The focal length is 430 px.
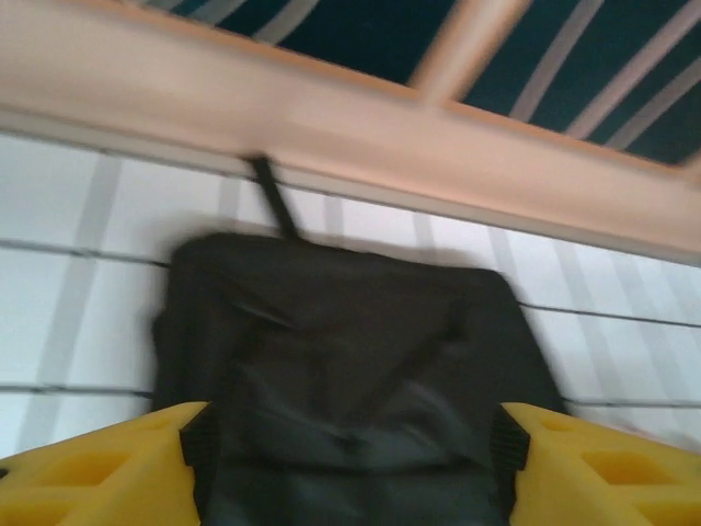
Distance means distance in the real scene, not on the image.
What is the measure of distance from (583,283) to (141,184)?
1.584ft

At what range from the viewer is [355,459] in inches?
10.52

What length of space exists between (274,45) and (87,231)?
8.00 inches

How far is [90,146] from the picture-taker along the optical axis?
36.5 centimetres

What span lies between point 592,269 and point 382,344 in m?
0.36

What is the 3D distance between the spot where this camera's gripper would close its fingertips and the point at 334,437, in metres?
0.19

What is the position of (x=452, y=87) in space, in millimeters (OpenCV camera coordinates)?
(91, -156, 377)

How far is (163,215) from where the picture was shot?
359 millimetres

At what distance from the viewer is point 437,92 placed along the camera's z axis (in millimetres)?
381

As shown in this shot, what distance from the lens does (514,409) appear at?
0.279 feet

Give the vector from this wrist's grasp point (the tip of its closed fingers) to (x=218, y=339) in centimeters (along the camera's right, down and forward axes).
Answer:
(-8.2, 1.1, 17.4)

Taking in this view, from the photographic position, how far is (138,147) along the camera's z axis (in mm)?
381

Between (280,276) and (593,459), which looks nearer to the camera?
(593,459)

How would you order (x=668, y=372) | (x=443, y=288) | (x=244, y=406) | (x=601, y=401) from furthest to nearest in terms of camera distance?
(x=668, y=372) → (x=601, y=401) → (x=443, y=288) → (x=244, y=406)

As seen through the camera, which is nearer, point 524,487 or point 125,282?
point 524,487

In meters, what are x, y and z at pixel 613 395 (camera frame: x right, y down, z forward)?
(0.275, 0.134, 0.444)

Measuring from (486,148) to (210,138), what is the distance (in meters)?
0.27

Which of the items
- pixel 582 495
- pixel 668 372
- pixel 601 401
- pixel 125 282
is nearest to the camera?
pixel 582 495

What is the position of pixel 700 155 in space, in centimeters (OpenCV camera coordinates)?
(38.9, -12.2, 47.4)

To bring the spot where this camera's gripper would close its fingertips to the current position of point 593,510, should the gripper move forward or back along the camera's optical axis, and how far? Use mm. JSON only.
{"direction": "back", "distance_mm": 36}

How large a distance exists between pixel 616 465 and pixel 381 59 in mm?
343

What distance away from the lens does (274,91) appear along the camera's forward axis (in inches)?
14.53

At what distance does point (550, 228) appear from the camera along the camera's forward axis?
1.774ft

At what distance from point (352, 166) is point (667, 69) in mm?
292

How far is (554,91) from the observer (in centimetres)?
38.6

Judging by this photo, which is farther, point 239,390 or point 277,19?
point 277,19

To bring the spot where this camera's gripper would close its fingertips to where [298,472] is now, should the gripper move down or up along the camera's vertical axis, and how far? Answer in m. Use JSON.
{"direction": "down", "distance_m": 0.086}
